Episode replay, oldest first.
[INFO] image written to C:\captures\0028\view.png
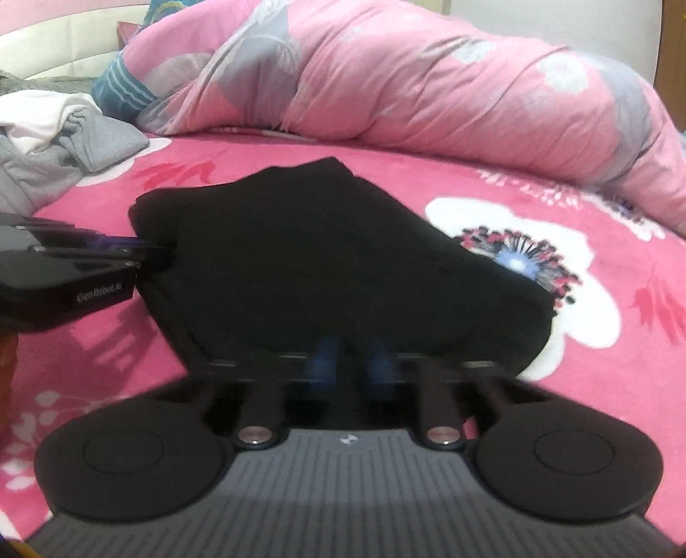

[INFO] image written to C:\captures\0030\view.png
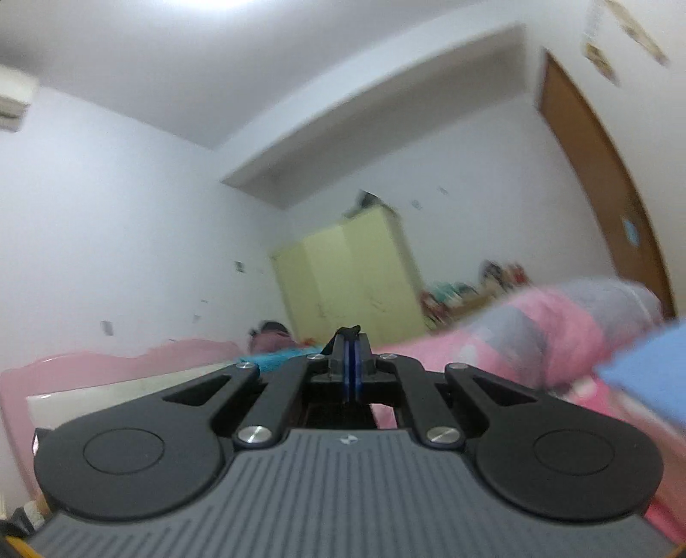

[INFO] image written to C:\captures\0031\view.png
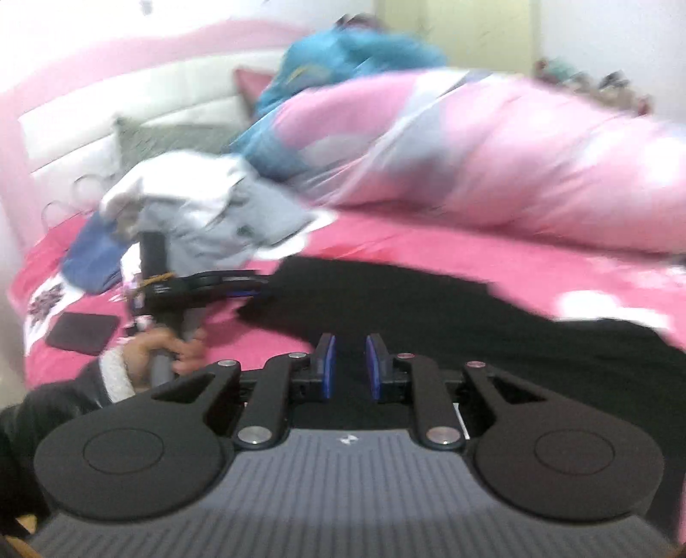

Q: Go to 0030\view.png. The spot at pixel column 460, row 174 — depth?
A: About 249.1 cm.
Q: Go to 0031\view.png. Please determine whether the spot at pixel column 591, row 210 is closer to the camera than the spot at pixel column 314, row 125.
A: Yes.
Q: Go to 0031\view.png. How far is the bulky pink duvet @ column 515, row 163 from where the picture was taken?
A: About 41.8 cm.
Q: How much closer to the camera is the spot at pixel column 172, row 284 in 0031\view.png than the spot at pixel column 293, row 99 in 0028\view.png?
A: 12.6 cm.
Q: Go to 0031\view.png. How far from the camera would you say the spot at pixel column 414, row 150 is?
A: About 47.7 cm.
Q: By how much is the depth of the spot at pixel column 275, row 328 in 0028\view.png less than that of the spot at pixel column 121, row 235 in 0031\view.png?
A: 31.0 cm.
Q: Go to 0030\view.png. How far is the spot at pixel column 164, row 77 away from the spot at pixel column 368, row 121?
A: About 186.2 cm.
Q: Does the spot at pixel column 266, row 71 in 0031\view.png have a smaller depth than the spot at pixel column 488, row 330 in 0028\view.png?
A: No.
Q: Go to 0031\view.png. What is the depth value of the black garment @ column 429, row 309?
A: About 37.3 cm.
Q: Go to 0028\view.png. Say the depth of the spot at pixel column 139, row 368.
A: About 14.8 cm.
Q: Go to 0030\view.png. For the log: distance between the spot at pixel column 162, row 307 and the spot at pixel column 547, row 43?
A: About 284.3 cm.
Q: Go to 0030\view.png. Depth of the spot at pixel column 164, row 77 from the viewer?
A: About 158.9 cm.
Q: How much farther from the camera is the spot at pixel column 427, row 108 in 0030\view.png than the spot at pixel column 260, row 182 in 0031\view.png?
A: 199.8 cm.
